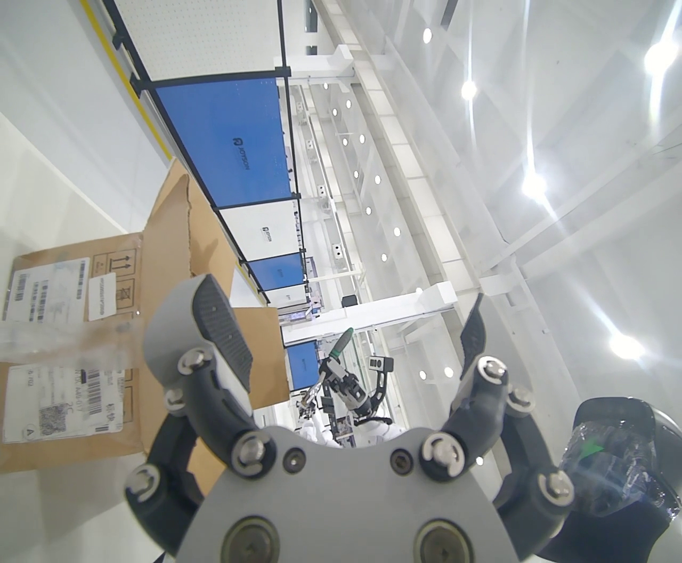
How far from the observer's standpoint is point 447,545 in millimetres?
47

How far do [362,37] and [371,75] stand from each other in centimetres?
145.7

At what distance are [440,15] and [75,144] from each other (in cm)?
665.6

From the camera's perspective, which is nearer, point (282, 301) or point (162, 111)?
point (162, 111)

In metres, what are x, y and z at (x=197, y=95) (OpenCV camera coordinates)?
(-1.184, -1.467, 1.918)

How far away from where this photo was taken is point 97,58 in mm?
1328

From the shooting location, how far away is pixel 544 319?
167.10 inches

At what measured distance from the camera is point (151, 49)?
1.592 metres

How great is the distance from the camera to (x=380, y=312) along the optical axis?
19.742 feet

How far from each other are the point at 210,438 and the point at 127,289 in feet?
0.928

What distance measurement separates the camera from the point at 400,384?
6.861 metres

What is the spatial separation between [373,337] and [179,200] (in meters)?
7.505

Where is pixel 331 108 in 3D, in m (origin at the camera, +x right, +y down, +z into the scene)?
(-0.529, -5.718, 8.278)

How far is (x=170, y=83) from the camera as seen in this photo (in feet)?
5.913

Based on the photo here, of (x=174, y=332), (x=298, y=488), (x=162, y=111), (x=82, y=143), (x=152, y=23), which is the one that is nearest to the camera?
(x=298, y=488)

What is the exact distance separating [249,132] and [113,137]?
43.37 inches

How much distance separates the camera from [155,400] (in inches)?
8.74

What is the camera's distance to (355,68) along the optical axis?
690.3 centimetres

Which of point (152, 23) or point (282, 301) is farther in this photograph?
point (282, 301)

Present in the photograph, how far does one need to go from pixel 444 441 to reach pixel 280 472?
4.0cm

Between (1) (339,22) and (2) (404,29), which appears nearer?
(2) (404,29)

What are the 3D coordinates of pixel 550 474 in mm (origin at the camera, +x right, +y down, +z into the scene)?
(53, 51, 62)

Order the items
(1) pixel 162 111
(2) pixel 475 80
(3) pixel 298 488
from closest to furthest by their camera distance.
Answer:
(3) pixel 298 488 → (1) pixel 162 111 → (2) pixel 475 80
